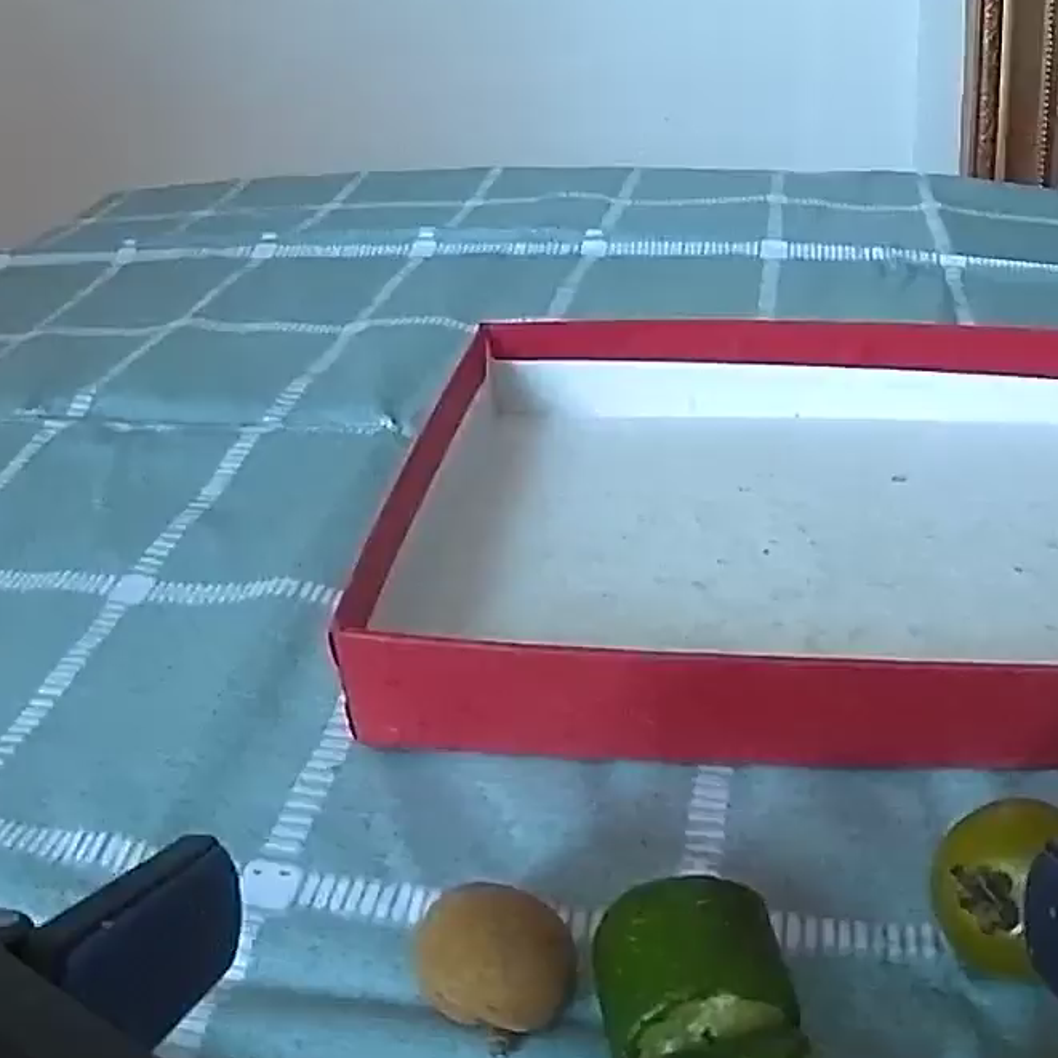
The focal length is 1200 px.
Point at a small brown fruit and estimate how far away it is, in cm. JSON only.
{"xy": [492, 948], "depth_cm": 19.8}
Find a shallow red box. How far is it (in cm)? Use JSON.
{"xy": [697, 545], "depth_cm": 34.1}
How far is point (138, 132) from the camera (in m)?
0.872
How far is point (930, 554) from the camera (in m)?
0.335
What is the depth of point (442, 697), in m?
0.260
